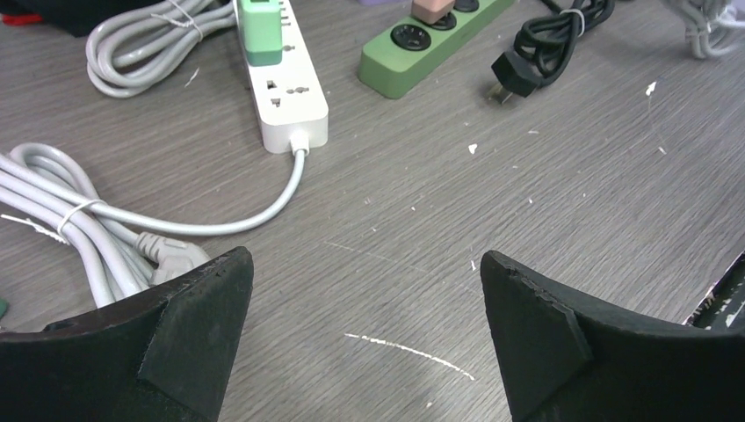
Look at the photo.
1. If the black plug near (518, 79) were knocked directly away from the white power strip near (285, 85), would it slide toward the left or right edge of the picture?
Right.
2. Sweeping the green charger near (267, 21) closer to the black plug near (518, 79): fingers go on which side of the green charger near (267, 21), right or left, in the camera view?
Left.
3. Scanning the photo bottom row first and moving up, which gets encountered earlier, the white power strip near (285, 85) or the green charger near (267, 21)?
The white power strip.
4. After mirroring the image left-to-right, which would appear higher, the green charger near (267, 21) or the white power strip near (285, 85)?
The green charger.
